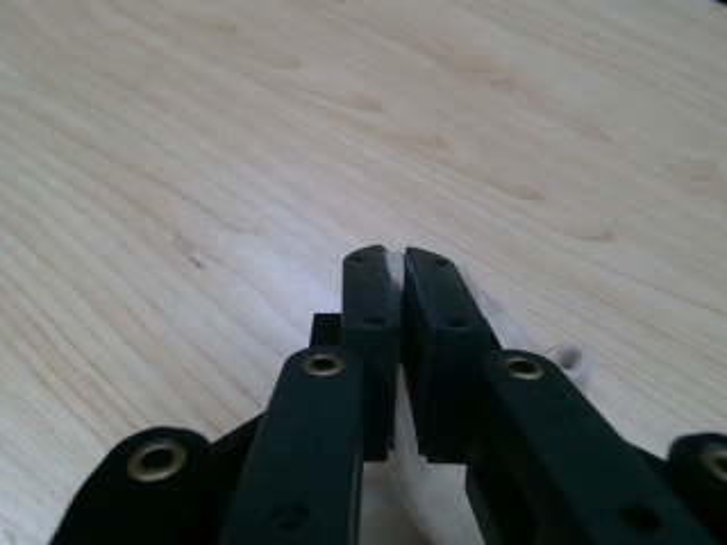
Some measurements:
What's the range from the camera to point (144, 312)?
16.7 cm

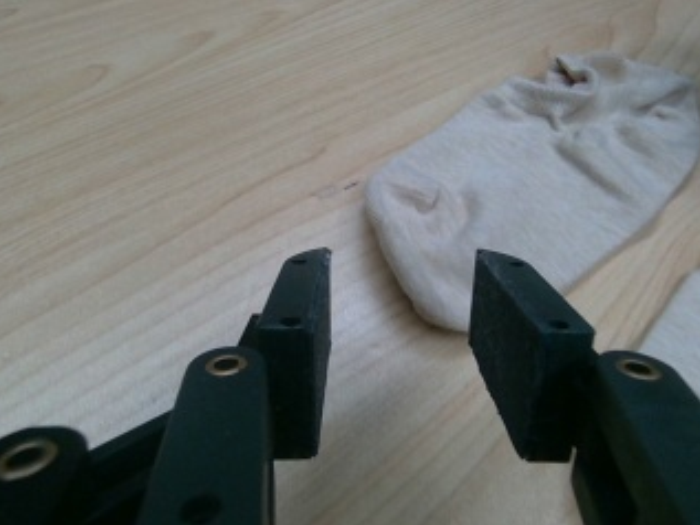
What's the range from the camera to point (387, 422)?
12.9 cm

